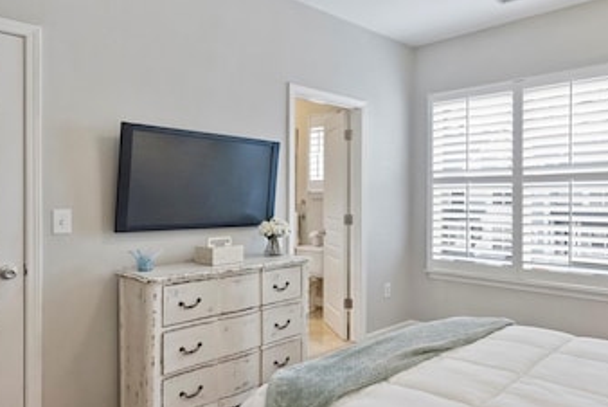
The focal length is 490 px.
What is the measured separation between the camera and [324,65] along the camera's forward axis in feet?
13.3

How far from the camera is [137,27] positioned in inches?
122

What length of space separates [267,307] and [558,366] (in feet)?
6.13

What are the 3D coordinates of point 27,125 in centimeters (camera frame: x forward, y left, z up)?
(274, 133, 39)

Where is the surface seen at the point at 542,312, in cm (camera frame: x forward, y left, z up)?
(372, -192, -88)

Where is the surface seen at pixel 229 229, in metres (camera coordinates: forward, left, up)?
(3.50, 0.47, -0.17)

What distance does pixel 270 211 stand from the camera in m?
3.67

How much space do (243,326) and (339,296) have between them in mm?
1664

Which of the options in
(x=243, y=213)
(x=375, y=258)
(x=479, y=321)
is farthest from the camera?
(x=375, y=258)

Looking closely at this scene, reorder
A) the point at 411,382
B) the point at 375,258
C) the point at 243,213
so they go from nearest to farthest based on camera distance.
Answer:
the point at 411,382 < the point at 243,213 < the point at 375,258

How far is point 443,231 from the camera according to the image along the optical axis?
14.7ft

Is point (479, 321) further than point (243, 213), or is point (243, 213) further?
point (243, 213)

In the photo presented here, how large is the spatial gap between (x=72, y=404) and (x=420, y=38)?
3.82m

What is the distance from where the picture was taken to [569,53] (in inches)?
140

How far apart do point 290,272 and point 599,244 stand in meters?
2.27

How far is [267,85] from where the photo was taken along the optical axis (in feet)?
12.1

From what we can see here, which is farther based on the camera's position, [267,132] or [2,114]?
[267,132]

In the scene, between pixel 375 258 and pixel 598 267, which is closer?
pixel 598 267

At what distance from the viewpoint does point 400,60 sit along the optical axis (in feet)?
15.2

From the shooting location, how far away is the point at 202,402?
294cm

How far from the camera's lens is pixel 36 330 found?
278 centimetres

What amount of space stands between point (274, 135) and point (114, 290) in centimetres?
147

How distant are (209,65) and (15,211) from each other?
139cm
